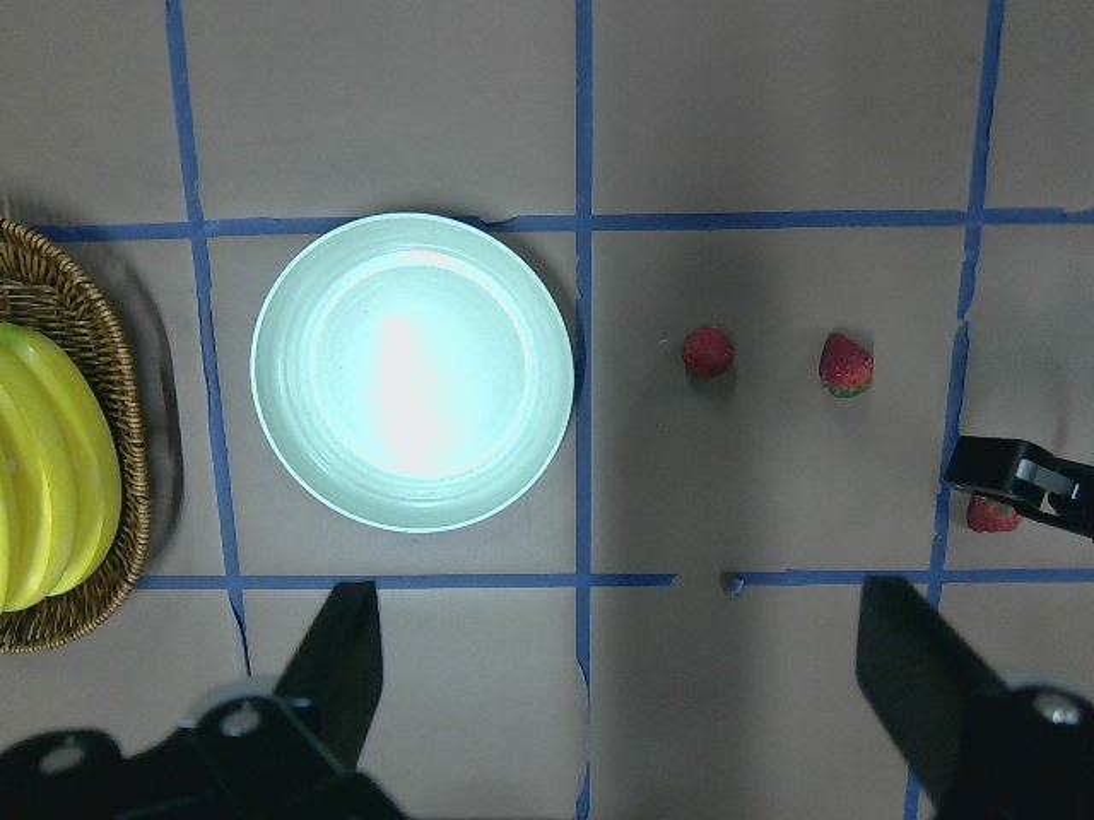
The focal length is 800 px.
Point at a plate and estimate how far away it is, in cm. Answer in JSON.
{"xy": [412, 357], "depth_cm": 49.9}
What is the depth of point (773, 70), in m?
0.47
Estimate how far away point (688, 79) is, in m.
0.47
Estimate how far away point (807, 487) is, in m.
0.52
